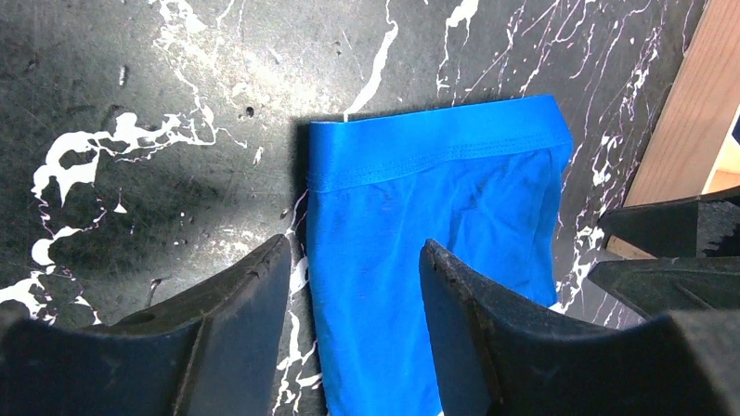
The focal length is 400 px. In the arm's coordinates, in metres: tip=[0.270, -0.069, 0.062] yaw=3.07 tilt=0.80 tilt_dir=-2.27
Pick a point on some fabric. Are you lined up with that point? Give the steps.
Fabric: at (444, 175)
Spot straight below the gripper: (309, 217)
Gap right in the image ≈ 0.080 m
Gap up in the image ≈ 0.011 m
Image right, in the arm's axes = (cos(yaw), sin(yaw)) = (cos(3.07), sin(3.07)) = (-0.997, 0.072)
Image up, in the arm's axes = (-sin(yaw), cos(yaw)) = (-0.072, -0.997)
Move = gap right × image right + gap up × image up = 0.080 × (-0.997, 0.072) + 0.011 × (-0.072, -0.997) = (-0.081, -0.005) m
New position = tip + move = (0.270, -0.069) + (-0.081, -0.005) = (0.189, -0.074) m
Length of the move = √((-0.081)² + (-0.005)²) = 0.081 m
Lined up (within 0.02 m)? 0.081 ≥ 0.02, so no
